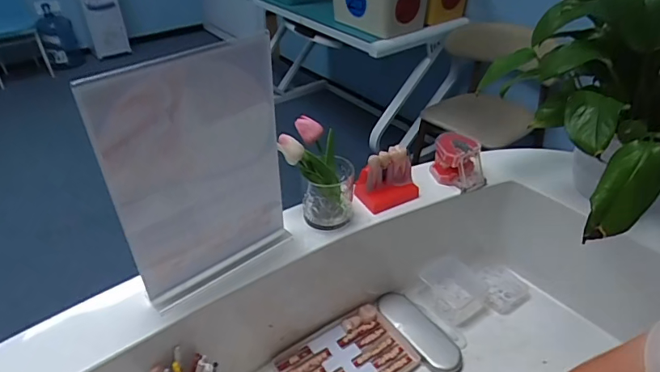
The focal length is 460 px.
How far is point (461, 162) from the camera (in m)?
0.750
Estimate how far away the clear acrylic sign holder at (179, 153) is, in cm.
54.1
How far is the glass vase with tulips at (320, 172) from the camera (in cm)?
69.0
